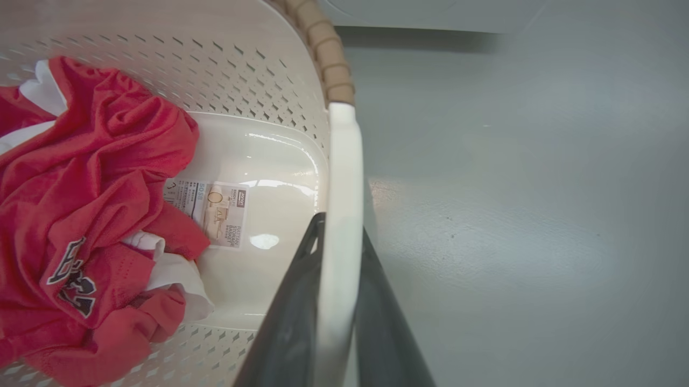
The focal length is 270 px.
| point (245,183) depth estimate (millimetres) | 234 |
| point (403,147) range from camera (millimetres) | 225 |
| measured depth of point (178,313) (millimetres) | 183 |
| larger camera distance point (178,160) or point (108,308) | point (178,160) |
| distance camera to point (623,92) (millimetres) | 203 |
